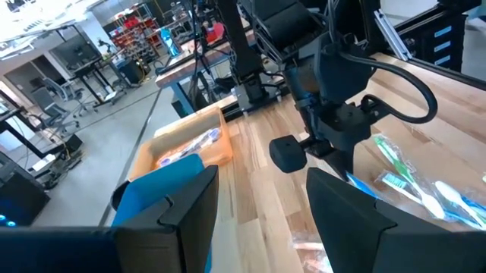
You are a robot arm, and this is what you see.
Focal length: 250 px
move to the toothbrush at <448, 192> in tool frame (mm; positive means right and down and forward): +249, +115, +173
